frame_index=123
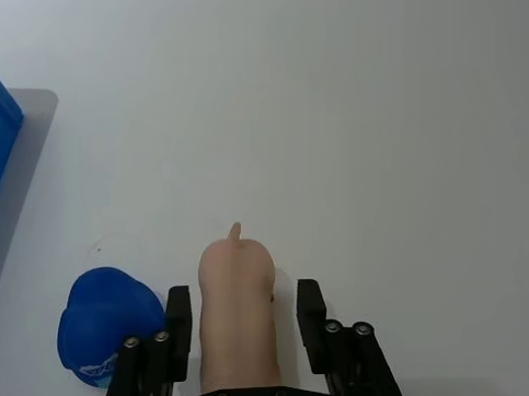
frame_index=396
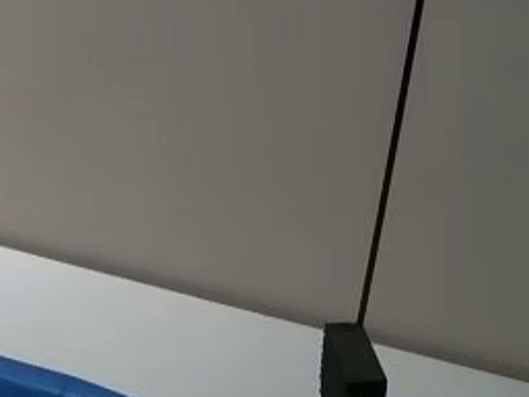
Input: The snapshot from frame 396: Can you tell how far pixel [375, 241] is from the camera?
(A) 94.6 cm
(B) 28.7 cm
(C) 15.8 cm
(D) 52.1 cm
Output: D
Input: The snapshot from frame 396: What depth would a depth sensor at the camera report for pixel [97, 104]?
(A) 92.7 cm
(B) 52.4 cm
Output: B
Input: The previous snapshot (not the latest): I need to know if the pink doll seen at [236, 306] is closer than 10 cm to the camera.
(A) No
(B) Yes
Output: A
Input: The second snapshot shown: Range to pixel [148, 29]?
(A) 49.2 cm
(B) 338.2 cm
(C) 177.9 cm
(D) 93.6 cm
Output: A
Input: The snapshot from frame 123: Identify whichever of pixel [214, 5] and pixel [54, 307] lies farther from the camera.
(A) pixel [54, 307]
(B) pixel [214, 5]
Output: B
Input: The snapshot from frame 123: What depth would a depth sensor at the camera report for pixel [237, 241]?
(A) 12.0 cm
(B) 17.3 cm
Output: B
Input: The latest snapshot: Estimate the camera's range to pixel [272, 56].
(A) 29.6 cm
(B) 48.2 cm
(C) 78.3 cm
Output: B
